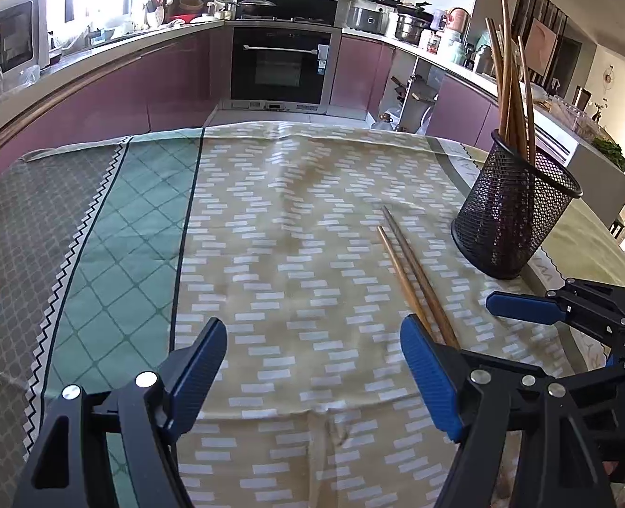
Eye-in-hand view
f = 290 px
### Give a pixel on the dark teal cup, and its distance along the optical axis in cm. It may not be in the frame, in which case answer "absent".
absent

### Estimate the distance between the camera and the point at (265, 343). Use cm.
about 14.6 cm

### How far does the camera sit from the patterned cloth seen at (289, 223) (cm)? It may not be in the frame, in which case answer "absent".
about 20.8 cm

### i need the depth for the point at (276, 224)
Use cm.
about 20.5 cm

